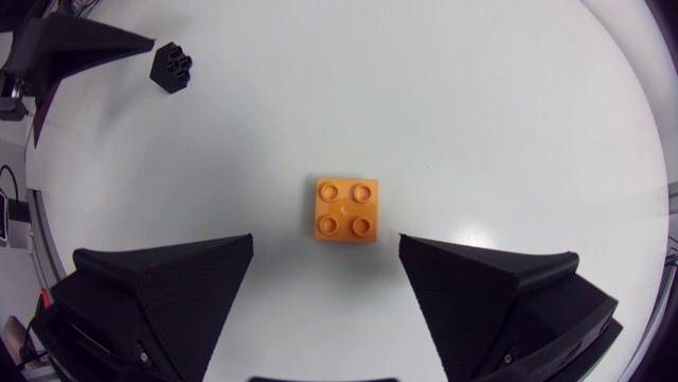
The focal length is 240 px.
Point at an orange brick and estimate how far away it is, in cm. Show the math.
Location: (346, 208)
Edges: (314, 209), (377, 209)
Size in pixels = 377 - 314 = 63 px
True size ≈ 3.2 cm
Depth = focal length × true size / size in pixels = 240 × 3.2 / 63 = 12.2 cm
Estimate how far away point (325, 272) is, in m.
0.133
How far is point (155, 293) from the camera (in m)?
0.042
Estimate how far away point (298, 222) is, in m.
0.139
